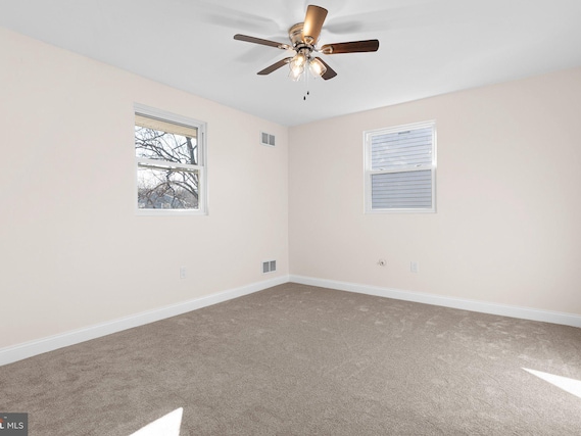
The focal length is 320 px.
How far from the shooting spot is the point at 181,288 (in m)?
3.75

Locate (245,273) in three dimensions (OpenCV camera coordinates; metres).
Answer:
(-0.65, 0.79, 4.63)

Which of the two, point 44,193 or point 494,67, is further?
point 494,67

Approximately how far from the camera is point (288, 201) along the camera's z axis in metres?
5.42

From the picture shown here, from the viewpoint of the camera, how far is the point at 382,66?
10.3ft

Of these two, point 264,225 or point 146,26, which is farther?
point 264,225

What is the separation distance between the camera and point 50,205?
2.69 m

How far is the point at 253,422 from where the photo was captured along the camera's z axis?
5.80 ft

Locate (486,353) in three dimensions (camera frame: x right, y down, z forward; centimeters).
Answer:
(158, 110, 264)

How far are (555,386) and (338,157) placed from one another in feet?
11.5

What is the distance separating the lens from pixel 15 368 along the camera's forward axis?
7.75 feet

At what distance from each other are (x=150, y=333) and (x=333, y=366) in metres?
1.80

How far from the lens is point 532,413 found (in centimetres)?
186

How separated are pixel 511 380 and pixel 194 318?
2877mm

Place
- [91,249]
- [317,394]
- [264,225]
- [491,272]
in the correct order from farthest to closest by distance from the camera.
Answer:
[264,225], [491,272], [91,249], [317,394]

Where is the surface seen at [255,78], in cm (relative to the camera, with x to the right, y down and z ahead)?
(-37, -147, 339)

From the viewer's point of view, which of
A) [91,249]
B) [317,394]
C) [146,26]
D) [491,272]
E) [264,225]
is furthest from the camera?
[264,225]

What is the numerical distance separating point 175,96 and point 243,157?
4.09ft

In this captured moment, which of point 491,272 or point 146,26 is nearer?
point 146,26

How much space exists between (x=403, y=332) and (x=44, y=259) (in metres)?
3.27

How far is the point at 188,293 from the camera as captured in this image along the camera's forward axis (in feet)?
12.6

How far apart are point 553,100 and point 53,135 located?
15.6ft

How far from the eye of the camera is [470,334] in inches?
121
